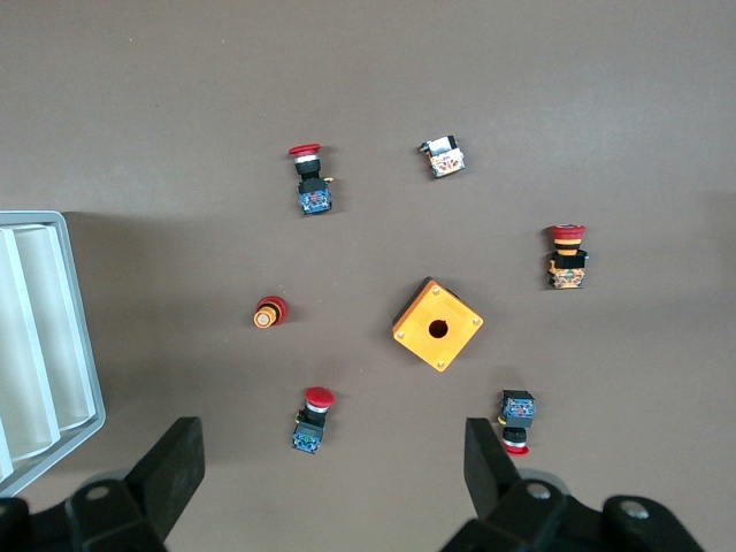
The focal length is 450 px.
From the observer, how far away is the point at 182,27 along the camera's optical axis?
508 mm

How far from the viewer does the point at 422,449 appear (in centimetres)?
59.5

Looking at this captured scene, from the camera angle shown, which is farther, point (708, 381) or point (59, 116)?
point (708, 381)

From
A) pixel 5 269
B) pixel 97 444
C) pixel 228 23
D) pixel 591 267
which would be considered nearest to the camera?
pixel 5 269

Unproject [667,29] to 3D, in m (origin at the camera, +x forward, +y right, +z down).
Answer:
(0.502, 0.336, -0.286)

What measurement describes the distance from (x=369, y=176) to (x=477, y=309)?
0.698 feet

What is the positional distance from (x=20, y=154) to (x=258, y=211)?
0.296 meters

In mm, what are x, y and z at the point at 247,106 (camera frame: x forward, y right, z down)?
(523, -145, -206)

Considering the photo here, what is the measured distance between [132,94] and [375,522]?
632 mm

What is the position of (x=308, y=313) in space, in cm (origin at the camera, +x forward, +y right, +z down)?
(56.5, -7.9, 4.0)

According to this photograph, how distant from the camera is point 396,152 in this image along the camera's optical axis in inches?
20.84

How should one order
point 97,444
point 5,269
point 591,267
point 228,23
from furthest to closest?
1. point 97,444
2. point 591,267
3. point 228,23
4. point 5,269

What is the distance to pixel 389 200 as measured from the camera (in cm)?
53.9

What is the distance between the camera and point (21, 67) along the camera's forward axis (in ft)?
1.702

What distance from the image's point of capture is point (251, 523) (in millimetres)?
619

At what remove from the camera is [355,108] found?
0.521m

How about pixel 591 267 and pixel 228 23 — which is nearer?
pixel 228 23

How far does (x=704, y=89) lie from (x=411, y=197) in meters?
0.360

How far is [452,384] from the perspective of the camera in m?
0.579

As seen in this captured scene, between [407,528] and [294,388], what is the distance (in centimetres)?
25.6

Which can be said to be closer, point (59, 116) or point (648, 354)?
point (59, 116)

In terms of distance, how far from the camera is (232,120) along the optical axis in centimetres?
52.5

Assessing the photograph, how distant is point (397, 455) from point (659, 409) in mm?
350
